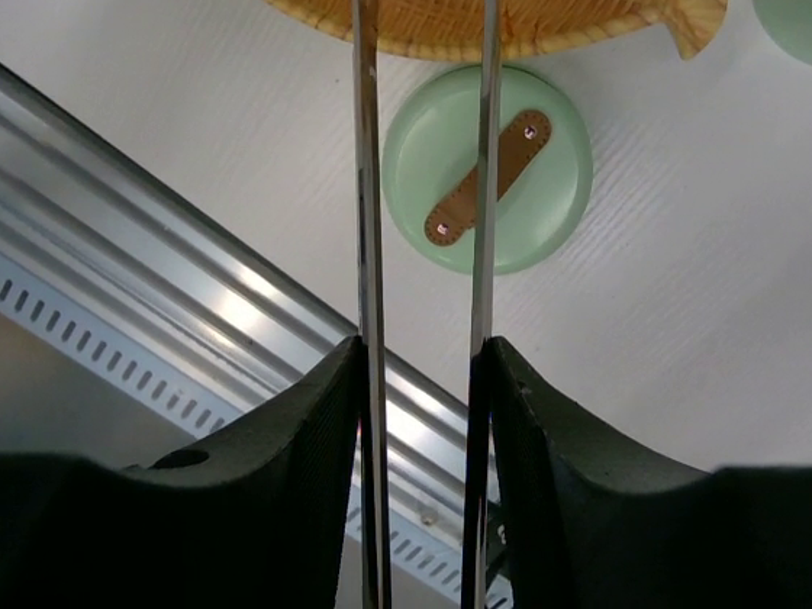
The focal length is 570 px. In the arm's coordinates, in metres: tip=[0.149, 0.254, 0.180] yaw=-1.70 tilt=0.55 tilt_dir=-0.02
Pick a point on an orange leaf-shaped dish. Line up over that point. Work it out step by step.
Orange leaf-shaped dish: at (554, 0)
Where the gripper would land: (447, 217)
Error right in the image ≈ 0.046 m
Error up in the image ≈ 0.099 m
Image right, in the arm's axes = (cos(yaw), sin(yaw)) = (cos(-1.70), sin(-1.70)) = (-0.129, -0.992)
Image up, in the arm's axes = (-sin(yaw), cos(yaw)) = (0.992, -0.129)
Move = error right × image right + error up × image up = 0.046 × (-0.129, -0.992) + 0.099 × (0.992, -0.129) = (0.092, -0.058) m
New position = tip + move = (0.149, 0.254) + (0.092, -0.058) = (0.241, 0.196) m
Distance to move = √(0.092² + (-0.058)²) = 0.109 m
Lined up before the move (within 0.02 m)? 0.109 ≥ 0.02, so no
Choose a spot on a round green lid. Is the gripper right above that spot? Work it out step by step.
Round green lid: at (554, 189)
Where the gripper would land: (447, 217)
Error right in the image ≈ 0.052 m
Error up in the image ≈ 0.014 m
Image right, in the arm's axes = (cos(yaw), sin(yaw)) = (cos(-1.70), sin(-1.70)) = (-0.129, -0.992)
Image up, in the arm's axes = (-sin(yaw), cos(yaw)) = (0.992, -0.129)
Move = error right × image right + error up × image up = 0.052 × (-0.129, -0.992) + 0.014 × (0.992, -0.129) = (0.007, -0.053) m
New position = tip + move = (0.149, 0.254) + (0.007, -0.053) = (0.156, 0.201) m
Distance to move = √(0.007² + (-0.053)²) = 0.053 m
Lined up (within 0.02 m)? 0.053 ≥ 0.02, so no
